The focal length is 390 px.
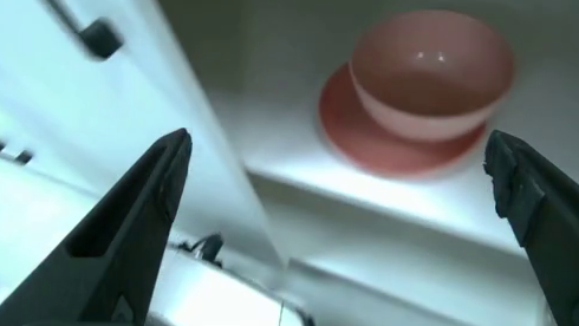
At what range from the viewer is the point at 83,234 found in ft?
0.27

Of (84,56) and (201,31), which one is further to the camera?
(201,31)

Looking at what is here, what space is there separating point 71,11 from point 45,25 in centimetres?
4.5

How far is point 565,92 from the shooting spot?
1.168 ft

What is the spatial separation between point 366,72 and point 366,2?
0.16m

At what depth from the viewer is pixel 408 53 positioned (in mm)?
380

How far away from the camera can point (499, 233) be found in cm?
31.4

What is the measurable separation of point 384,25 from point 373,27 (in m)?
0.01

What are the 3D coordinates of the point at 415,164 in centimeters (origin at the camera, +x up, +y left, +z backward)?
(-0.2, -11.4, -34.2)

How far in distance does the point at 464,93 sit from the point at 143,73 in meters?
0.28

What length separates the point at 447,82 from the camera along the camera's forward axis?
0.37 m

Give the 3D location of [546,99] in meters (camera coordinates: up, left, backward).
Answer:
(0.061, -0.250, -0.357)

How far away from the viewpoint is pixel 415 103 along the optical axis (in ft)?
1.23

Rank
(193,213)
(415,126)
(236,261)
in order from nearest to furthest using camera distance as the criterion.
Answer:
(415,126), (193,213), (236,261)

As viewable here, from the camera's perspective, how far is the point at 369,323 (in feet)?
2.17

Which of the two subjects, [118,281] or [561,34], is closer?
[118,281]

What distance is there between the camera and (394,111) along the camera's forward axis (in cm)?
30.2

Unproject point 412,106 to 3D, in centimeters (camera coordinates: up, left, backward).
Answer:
(5.5, -12.3, -37.4)

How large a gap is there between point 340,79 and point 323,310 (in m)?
0.45

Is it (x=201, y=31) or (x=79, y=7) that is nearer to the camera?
(x=79, y=7)

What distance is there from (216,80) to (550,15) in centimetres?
38.5

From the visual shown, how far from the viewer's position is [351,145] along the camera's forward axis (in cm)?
36.6

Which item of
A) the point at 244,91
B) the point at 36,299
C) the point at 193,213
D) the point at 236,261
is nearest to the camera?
the point at 36,299
